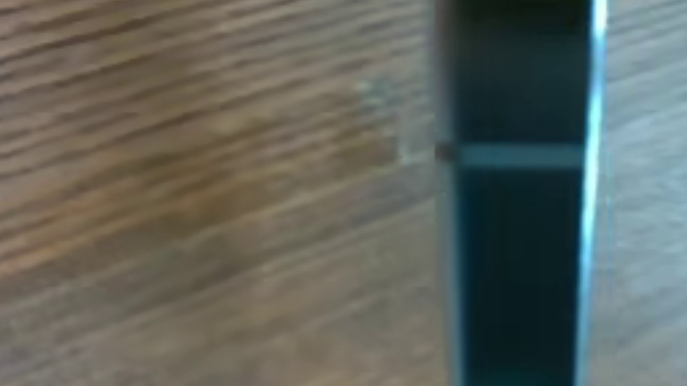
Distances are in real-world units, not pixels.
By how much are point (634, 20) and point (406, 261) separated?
6.5 centimetres

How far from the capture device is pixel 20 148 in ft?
0.440

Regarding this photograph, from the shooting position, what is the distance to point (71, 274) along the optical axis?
146 mm

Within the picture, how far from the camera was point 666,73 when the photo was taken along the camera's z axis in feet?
0.574

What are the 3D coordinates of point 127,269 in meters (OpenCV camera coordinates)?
(-0.034, 0.013, 0.149)

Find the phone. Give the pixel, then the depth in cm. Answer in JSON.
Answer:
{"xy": [516, 170], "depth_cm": 4.9}

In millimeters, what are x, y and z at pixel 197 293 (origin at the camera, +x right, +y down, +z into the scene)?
(-24, 17, 156)

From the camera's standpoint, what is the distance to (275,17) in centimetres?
13.9

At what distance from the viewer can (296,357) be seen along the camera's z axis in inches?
6.70

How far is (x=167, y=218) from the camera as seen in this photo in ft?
0.482

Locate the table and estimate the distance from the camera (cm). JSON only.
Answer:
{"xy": [68, 170], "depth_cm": 13.8}

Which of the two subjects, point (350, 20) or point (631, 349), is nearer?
point (350, 20)

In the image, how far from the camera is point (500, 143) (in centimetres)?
4.9

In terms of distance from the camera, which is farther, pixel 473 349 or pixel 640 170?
pixel 640 170

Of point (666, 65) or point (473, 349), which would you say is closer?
point (473, 349)

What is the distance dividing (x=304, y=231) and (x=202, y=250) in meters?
0.018

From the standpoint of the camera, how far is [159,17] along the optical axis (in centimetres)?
13.3

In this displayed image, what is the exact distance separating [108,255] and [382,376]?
0.207 feet

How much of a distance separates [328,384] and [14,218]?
0.068 meters
